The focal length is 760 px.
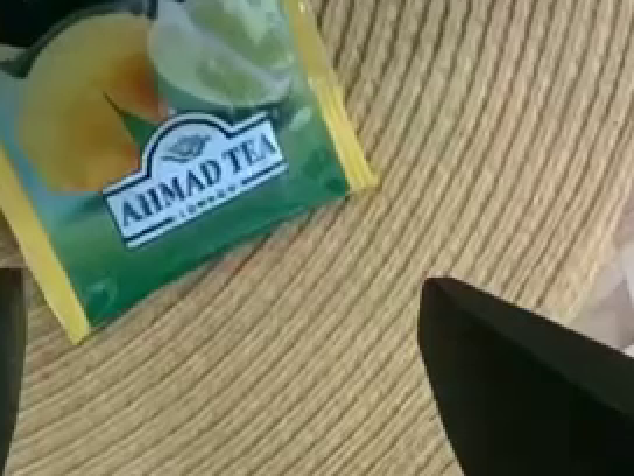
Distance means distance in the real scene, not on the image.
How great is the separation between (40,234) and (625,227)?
0.439 feet

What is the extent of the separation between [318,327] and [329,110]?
0.044 metres

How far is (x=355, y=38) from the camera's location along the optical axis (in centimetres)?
14.6

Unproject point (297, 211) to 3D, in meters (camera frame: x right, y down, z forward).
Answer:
(-0.004, -0.005, 0.147)

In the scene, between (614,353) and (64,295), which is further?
(64,295)

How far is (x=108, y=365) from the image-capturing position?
0.139m

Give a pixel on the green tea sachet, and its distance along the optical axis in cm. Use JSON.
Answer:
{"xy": [122, 64], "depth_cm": 12.3}

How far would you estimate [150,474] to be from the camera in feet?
0.488

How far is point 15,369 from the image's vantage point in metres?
0.095

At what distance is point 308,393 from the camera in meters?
0.161

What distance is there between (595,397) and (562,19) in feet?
0.364

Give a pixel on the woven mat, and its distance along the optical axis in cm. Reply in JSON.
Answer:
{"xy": [485, 99], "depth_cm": 16.4}

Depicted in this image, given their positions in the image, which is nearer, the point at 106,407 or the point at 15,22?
the point at 15,22

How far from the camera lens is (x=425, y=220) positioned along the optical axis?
0.164 m

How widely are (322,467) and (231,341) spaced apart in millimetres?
38

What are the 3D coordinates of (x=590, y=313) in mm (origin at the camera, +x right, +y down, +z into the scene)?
(61, 17, 192)

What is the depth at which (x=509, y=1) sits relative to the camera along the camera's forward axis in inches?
6.31

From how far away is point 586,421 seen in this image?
0.080 meters

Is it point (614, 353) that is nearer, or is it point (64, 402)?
point (614, 353)
